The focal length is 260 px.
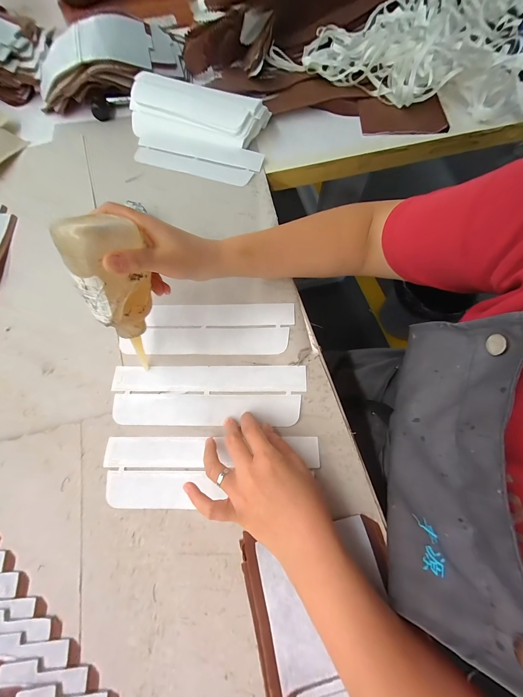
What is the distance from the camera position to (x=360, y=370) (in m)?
0.468

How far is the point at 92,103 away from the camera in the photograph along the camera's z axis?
0.465 m

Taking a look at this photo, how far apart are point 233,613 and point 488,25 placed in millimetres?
924

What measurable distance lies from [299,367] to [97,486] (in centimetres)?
25.2

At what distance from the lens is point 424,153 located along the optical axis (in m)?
0.459

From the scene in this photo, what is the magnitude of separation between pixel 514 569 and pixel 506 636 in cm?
5.3

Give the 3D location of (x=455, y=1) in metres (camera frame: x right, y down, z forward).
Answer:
(0.341, -0.611, 0.449)

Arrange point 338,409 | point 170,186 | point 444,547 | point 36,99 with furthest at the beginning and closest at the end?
point 36,99 > point 170,186 > point 338,409 > point 444,547

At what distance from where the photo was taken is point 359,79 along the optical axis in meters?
0.467

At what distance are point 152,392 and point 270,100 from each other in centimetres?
56.7

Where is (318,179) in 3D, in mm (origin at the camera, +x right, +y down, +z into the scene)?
(103, -306, 462)

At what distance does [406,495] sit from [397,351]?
1.008 ft

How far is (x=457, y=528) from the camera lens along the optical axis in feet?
0.590

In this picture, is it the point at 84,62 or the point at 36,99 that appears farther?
the point at 36,99

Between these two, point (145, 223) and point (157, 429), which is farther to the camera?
point (157, 429)

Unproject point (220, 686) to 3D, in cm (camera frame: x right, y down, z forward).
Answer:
(-3.5, 28.8, 21.7)

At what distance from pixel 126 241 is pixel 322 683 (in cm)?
40.6

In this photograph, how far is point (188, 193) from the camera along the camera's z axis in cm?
40.0

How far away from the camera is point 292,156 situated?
0.421m

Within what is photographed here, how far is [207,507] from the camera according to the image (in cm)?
21.5

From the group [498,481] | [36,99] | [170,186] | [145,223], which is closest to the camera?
[498,481]

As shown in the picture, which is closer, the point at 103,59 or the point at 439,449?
the point at 439,449

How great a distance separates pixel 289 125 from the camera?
0.449m
